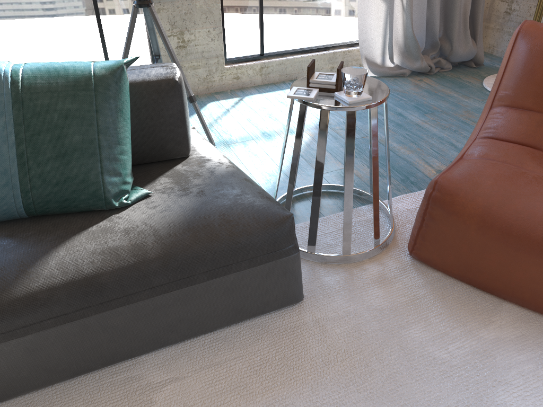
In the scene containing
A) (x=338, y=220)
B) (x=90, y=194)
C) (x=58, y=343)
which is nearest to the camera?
(x=58, y=343)

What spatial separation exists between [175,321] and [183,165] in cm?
58

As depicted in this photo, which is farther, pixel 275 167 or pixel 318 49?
pixel 318 49

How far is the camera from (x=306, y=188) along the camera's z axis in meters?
2.24

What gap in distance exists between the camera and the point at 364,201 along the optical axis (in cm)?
219

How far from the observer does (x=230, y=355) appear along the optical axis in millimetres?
1465

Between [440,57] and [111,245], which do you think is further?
[440,57]

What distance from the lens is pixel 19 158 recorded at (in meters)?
1.35

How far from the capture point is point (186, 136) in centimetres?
176

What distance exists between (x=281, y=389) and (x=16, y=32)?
2.61 m

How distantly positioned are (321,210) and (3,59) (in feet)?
7.08

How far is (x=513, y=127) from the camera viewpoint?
1.87 metres

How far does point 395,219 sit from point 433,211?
390 mm

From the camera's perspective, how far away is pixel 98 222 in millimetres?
1404

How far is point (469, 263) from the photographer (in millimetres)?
1655

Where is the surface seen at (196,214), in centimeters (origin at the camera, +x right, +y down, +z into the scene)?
(-23, 4, 145)

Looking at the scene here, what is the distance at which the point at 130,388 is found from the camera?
1369 mm

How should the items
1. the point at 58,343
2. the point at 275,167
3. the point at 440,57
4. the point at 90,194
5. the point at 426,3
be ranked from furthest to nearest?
the point at 440,57, the point at 426,3, the point at 275,167, the point at 90,194, the point at 58,343

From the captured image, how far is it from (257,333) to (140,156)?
760mm

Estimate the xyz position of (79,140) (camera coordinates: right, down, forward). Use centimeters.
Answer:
(-57, -19, 139)

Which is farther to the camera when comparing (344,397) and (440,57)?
(440,57)

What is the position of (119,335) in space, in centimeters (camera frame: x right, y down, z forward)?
(-45, 39, 139)

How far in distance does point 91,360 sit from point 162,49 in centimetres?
227
